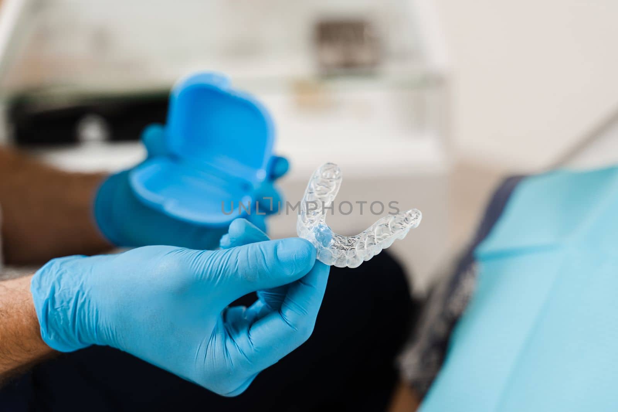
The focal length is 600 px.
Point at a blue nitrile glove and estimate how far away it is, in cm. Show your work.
Location: (184, 307)
Opposite edges: (36, 305), (318, 307)
Apparent size = √((318 - 36)² + (307 - 305)²) = 282 px
Physical size ≈ 13.6 cm
Distance = focal length · physical size / apparent size = 600 · 13.6 / 282 = 28.9 cm
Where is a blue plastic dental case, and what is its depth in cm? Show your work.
Location: (207, 153)
Opposite edges: (176, 218), (236, 90)
Apparent size = √((236 - 176)² + (218 - 90)²) = 141 px
Physical size ≈ 10.3 cm
Distance = focal length · physical size / apparent size = 600 · 10.3 / 141 = 43.8 cm
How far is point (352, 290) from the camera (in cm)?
43.0
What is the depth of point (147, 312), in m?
0.29
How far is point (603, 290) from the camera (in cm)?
32.6
